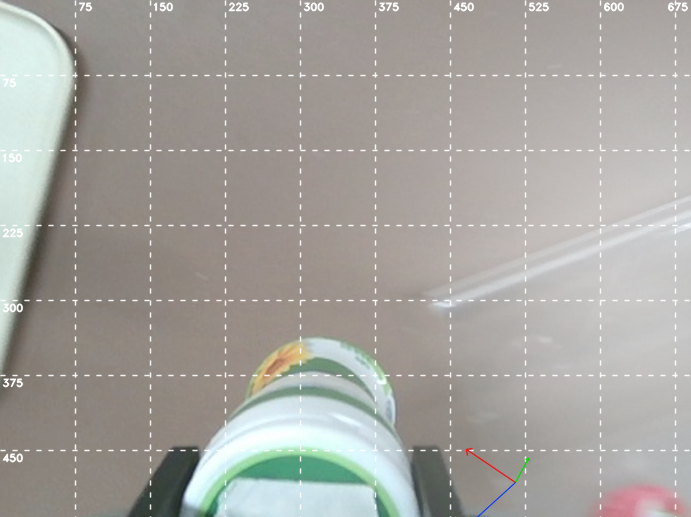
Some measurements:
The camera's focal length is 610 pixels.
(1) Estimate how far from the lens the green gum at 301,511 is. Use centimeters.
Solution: 12.8 cm
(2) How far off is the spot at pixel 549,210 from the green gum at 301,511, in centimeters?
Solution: 29.7 cm
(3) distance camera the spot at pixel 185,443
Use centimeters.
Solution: 41.7 cm
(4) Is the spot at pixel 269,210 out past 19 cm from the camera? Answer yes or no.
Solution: Yes
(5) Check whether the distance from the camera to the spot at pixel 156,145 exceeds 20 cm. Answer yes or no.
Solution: Yes
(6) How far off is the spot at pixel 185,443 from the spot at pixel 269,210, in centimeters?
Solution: 17.2 cm
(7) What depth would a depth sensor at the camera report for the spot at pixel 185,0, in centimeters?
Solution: 35.9 cm
